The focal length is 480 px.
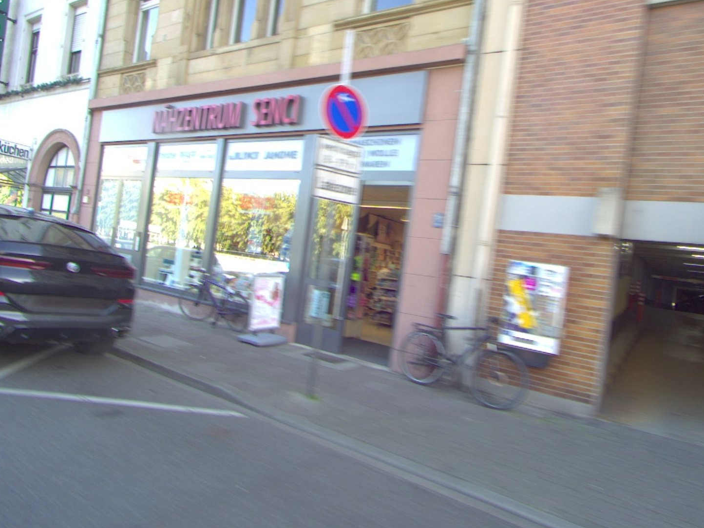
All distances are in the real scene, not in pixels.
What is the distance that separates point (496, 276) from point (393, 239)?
10982 millimetres

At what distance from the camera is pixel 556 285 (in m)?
5.61

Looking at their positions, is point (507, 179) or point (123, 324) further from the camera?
point (507, 179)

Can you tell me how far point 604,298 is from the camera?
5.55m

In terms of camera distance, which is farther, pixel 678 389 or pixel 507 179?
pixel 678 389

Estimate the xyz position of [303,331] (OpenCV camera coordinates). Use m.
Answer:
(-0.81, 1.11, 8.20)

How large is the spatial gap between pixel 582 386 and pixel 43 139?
15.6 metres

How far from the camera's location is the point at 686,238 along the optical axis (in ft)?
17.0

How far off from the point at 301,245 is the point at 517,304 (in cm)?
390

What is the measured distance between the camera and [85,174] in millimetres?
12898

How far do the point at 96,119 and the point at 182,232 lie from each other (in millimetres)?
4573

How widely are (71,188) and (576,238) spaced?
13.3 meters

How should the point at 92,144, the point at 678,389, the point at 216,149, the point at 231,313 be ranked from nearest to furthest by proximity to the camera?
the point at 678,389
the point at 231,313
the point at 216,149
the point at 92,144

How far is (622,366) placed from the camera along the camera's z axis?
8.06m

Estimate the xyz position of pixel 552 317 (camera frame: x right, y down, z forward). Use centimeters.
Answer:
(238, 61, 558)

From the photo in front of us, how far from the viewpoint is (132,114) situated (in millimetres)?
11706

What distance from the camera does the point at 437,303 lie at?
22.1 feet

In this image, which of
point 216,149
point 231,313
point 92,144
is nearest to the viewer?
point 231,313

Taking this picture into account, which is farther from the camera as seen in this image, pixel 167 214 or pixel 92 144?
pixel 92 144

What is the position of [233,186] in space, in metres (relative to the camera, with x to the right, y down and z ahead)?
(-3.16, -2.00, 13.09)

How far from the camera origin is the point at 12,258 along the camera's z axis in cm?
489

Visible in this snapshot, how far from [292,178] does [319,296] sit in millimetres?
2122

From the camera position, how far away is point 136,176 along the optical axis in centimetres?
1167
